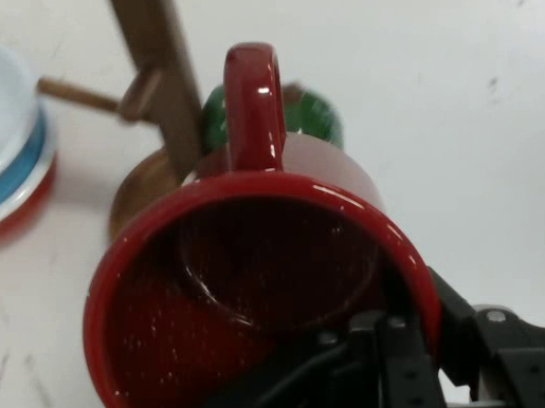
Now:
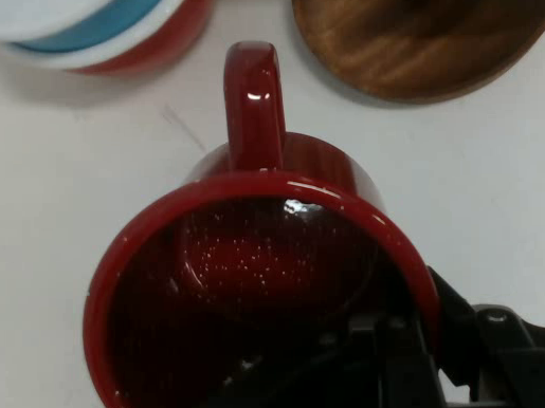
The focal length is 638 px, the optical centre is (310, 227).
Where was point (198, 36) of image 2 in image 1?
[28, 230]
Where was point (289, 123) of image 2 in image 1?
hidden
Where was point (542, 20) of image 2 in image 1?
hidden
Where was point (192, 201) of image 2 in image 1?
moved
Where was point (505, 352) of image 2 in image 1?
on the gripper
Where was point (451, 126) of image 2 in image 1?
hidden
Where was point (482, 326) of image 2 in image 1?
on the gripper
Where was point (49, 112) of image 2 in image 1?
out of view
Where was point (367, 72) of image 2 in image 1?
hidden
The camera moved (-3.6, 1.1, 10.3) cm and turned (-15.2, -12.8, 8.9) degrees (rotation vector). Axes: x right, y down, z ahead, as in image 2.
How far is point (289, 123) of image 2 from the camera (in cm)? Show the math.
In image 1: hidden, so can't triangulate
Depth by eye ≈ 34.7 cm
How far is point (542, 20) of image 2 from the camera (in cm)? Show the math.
In image 1: hidden, so can't triangulate
Depth by eye ≈ 30.2 cm
